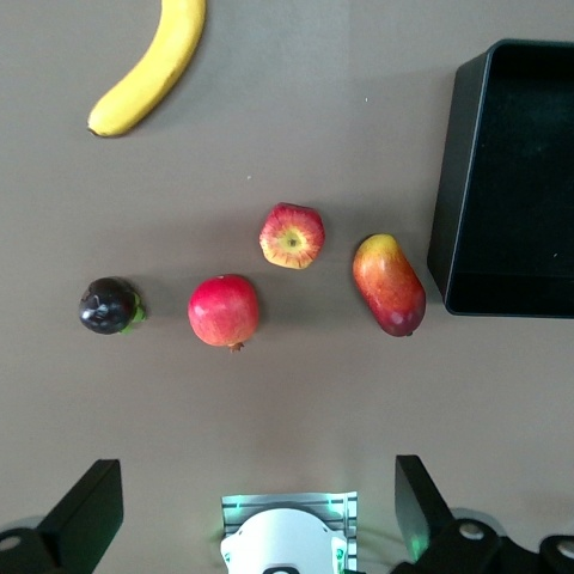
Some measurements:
Suppose you stand behind the camera facing the same way. Which shoulder, left or right, is the banana at column 134, row 96 closer to?
A) left
B) right
-> A)
From the camera's view, to catch the red apple at column 293, row 227 before it topples sideways into the banana at column 134, row 96, put the support on its right or left side?
A) left
B) right
-> A)
In a left-to-right scan of the image, is the elongated red-yellow fruit at column 386, row 280 met after or before the midpoint?
A) after
B) before
-> A)
Suppose you trimmed away the right half of the picture. Would most of the elongated red-yellow fruit at column 386, row 280 remain?
A) no
B) yes
-> A)
Which of the red fruit at column 224, row 301 or the banana at column 134, row 96 survives longer if the picture is cropped downward from its top?
A) the banana
B) the red fruit
-> B)
